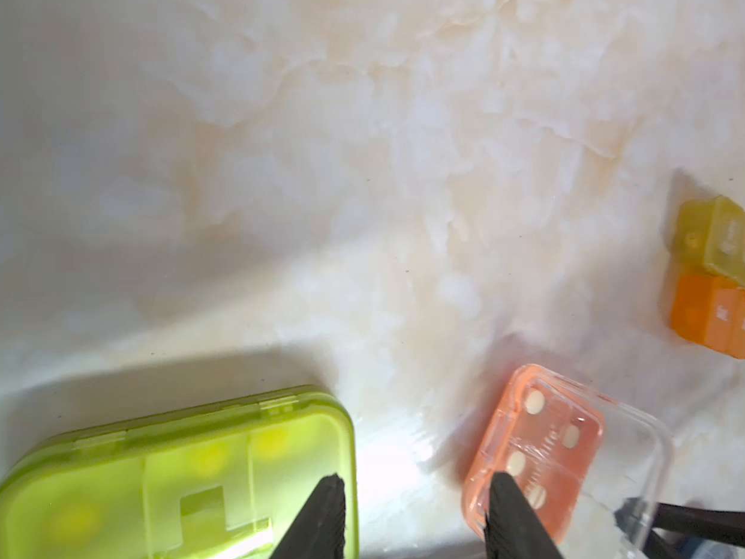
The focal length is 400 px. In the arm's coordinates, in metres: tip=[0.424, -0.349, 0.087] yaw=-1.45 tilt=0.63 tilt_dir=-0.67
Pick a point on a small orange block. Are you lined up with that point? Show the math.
Small orange block: pixel (716, 308)
Where the gripper would land if lowered straight down: (339, 426)
Gap right in the image ≈ 0.242 m
Gap up in the image ≈ 0.027 m
Image right, in the arm's axes = (cos(yaw), sin(yaw)) = (cos(-1.45), sin(-1.45)) = (0.121, -0.993)
Image up, in the arm's axes = (-sin(yaw), cos(yaw)) = (0.993, 0.121)
Move = gap right × image right + gap up × image up = 0.242 × (0.121, -0.993) + 0.027 × (0.993, 0.121) = (0.056, -0.237) m
Goal = tip + move = (0.424, -0.349) + (0.056, -0.237) = (0.480, -0.586) m
Length of the move = √(0.056² + (-0.237)²) = 0.244 m
Lined up (within 0.02 m)? 0.244 ≥ 0.02, so no
